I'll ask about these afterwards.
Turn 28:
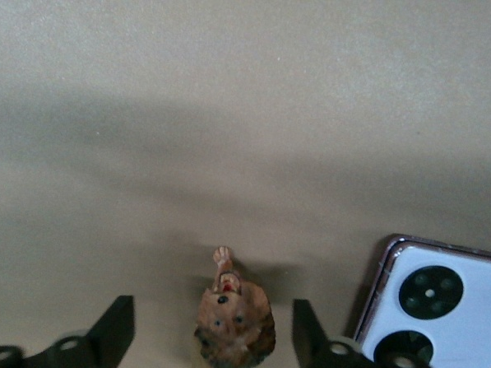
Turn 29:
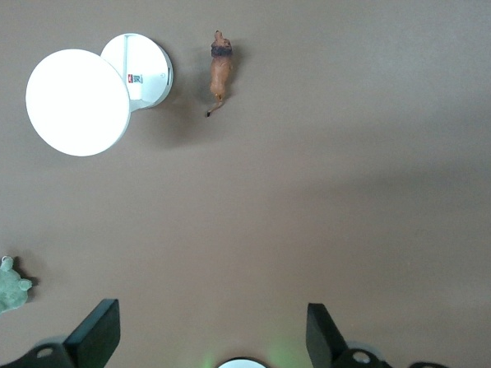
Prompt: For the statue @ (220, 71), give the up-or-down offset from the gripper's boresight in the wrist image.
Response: up by 0.235 m

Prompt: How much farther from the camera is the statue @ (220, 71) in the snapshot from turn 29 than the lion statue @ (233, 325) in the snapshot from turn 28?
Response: 0.387 m

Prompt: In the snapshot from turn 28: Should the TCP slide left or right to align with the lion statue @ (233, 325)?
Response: right

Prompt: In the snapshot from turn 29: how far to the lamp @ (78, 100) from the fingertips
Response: 0.311 m

